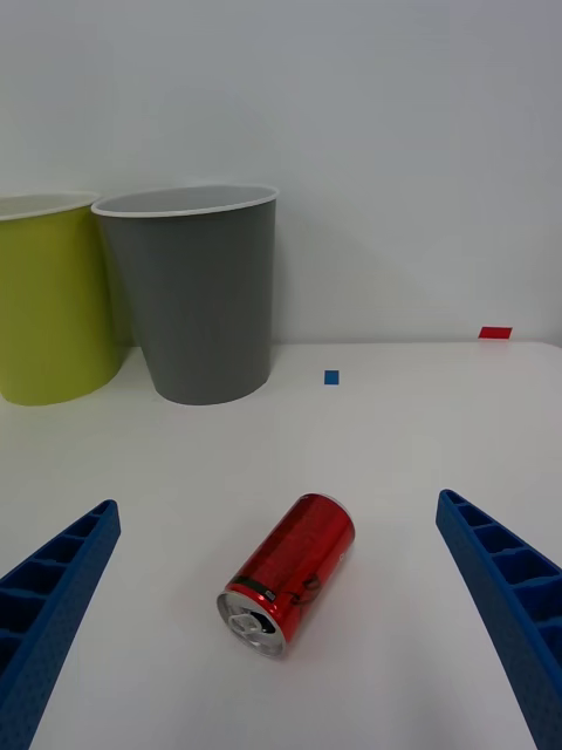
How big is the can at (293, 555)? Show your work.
True span ~ 11.3 cm
Edges: (241, 640), (330, 498)
Apparent span = sqrt((330 - 241)**2 + (640 - 498)**2) = 168 px
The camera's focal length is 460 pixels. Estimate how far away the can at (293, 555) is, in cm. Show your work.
Distance = focal length * true span / apparent span = 460 * 11.3 / 168 = 30.9 cm
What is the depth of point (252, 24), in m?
0.513
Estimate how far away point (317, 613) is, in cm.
31.9
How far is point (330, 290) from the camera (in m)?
0.659
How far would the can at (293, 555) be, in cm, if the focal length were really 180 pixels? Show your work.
Distance = focal length * true span / apparent span = 180 * 11.3 / 168 = 12.1 cm
